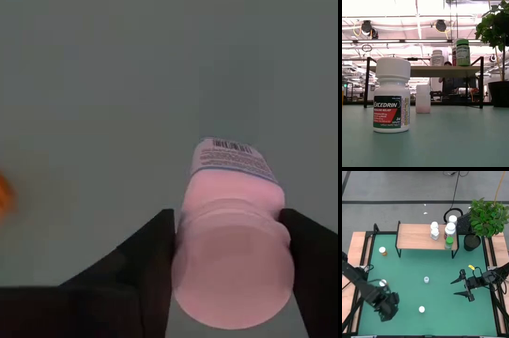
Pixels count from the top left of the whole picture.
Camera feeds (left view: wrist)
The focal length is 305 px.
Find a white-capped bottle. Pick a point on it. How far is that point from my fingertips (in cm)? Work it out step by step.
Where the fingertips would meet: pixel (229, 224), depth ≈ 11.0 cm
White-capped bottle: pixel (233, 246), depth ≈ 8.7 cm
Ahead = object depth − fingertip depth = 8.7 − 11.0 = -2.3 cm
Right of the fingertips ≈ -0.1 cm
Down from the fingertips ≈ 0.2 cm
Distance = √(ahead² + right² + down²) = √((-2.3)² + (-0.1)² + 0.2²) = 2.3 cm
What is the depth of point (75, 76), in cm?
19.3
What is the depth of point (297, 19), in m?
0.193
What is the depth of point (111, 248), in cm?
23.1
